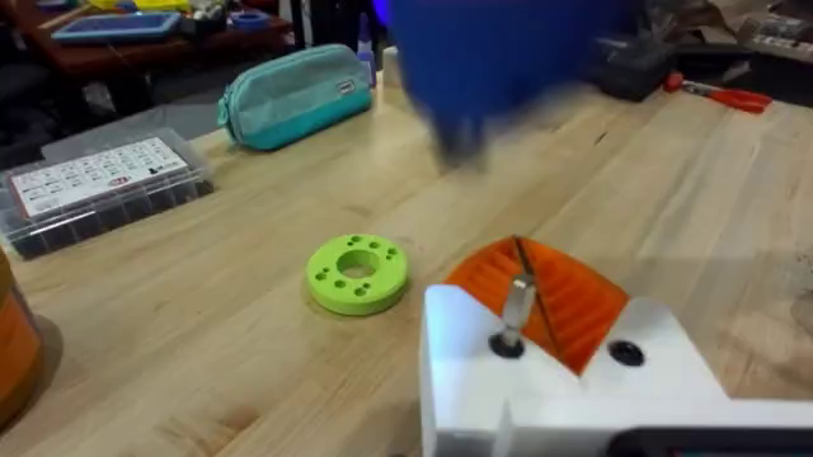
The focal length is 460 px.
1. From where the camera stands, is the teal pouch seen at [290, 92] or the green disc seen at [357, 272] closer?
green disc
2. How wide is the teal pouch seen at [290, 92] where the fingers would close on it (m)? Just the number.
0.104
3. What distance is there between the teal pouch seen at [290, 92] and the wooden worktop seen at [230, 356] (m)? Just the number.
0.391
